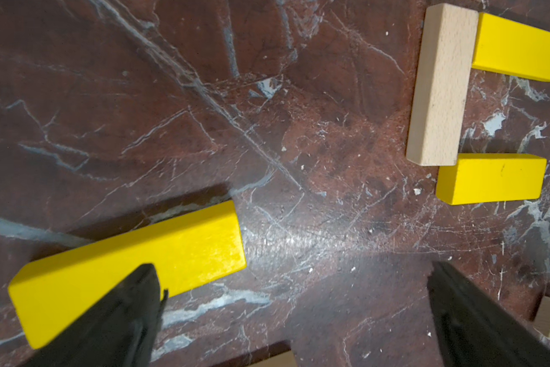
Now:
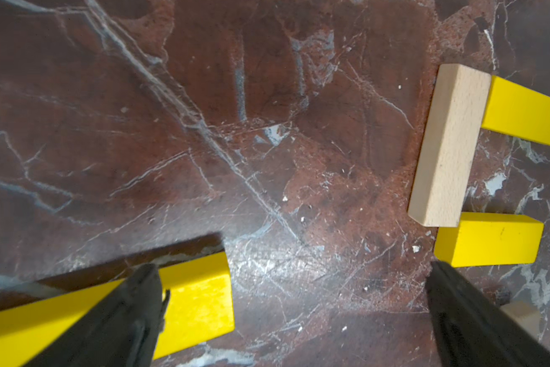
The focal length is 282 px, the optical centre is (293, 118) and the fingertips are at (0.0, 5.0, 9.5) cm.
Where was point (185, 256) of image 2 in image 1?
[196, 206]
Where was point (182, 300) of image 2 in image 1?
[195, 240]
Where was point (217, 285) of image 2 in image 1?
[226, 226]
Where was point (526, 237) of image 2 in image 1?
[529, 173]
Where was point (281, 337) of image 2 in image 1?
[294, 278]
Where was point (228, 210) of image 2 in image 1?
[231, 161]
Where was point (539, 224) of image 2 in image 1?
[542, 160]
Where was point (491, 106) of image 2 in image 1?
[481, 44]
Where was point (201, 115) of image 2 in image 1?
[196, 73]
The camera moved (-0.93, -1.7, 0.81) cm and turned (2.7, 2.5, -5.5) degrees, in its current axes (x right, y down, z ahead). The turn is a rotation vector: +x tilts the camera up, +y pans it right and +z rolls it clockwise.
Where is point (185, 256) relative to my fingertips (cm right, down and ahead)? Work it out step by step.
Match in image 1: (196, 206)
Lens distortion: small
Corrected for the turn = (196, 206) rotated by (-2.7, -2.5, 5.5) degrees = (171, 212)
Disparity in y = 212 - 256 = -44 px
Pixels from centre = 212 - 118 = 94 px
Depth = (focal length · move down - pixels from centre · move ahead) / disparity = (282 · (-1.7) - 94 · 0.81) / (-44) = (-479.4 - 76.14) / (-44) = -555.54 / (-44) = 12.6 cm
Right of the camera ≈ -4.8 cm
Down from the camera ≈ 5.8 cm
Offset = (right, down, depth) - fingertips = (-4.8, 5.8, 12.6) - (0.0, 5.0, 9.5) = (-4.8, 0.8, 3.1) cm
Would closing now pinch that exact spot? no
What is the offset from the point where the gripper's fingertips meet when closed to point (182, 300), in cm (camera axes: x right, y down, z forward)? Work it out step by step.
Match in image 1: (195, 240)
Lens distortion: small
Corrected for the turn = (195, 240) rotated by (-2.7, -2.5, 5.5) degrees = (166, 247)
Disparity in y = 247 - 300 = -53 px
Pixels from centre = 247 - 118 = 129 px
Depth = (focal length · move down - pixels from centre · move ahead) / disparity = (282 · (-1.7) - 129 · 0.81) / (-53) = (-479.4 - 104.49) / (-53) = -583.89 / (-53) = 11.0 cm
Right of the camera ≈ -4.4 cm
Down from the camera ≈ 6.7 cm
Offset = (right, down, depth) - fingertips = (-4.4, 6.7, 11.0) - (0.0, 5.0, 9.5) = (-4.4, 1.7, 1.5) cm
Would closing now pinch that exact spot? no
